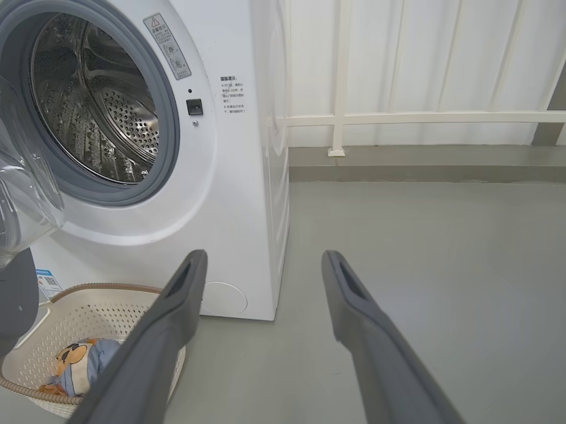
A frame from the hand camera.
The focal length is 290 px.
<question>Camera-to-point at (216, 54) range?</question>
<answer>13.6 inches</answer>
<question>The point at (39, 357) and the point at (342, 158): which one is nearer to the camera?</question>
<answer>the point at (39, 357)</answer>
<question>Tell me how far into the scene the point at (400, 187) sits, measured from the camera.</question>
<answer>45.1 inches</answer>
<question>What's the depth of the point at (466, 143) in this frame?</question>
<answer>50.3 inches</answer>
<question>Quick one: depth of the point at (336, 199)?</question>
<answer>42.9 inches</answer>
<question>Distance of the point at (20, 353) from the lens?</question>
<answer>17.2 inches</answer>
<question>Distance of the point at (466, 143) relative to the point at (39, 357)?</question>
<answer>60.8 inches</answer>
